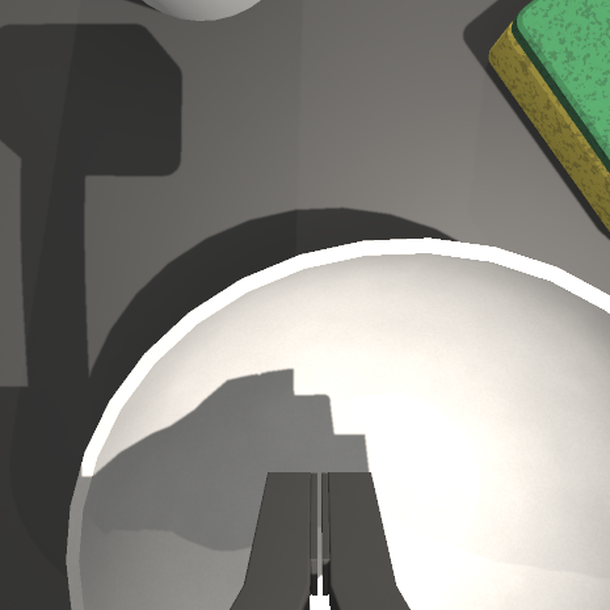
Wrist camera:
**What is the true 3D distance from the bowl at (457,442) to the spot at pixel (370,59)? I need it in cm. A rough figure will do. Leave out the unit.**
12

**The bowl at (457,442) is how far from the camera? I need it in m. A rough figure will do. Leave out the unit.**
0.17

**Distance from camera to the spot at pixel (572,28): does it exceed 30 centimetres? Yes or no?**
no

